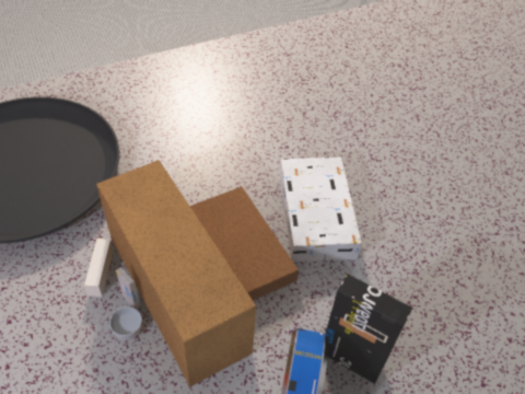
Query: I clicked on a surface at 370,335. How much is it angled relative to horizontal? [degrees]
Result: 90°.
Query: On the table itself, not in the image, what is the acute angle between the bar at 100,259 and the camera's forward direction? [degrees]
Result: 1°.
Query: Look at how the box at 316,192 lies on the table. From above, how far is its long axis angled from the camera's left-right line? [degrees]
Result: 85°.
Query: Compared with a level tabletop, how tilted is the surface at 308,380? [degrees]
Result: 27°.
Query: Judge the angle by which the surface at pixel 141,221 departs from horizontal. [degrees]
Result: 0°.
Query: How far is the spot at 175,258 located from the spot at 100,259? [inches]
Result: 5 in.
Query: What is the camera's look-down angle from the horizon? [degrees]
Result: 50°.
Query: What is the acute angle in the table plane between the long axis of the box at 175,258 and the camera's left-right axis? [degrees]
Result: 59°.
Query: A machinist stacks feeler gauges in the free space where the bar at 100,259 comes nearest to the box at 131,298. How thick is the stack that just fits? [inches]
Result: 1 in.
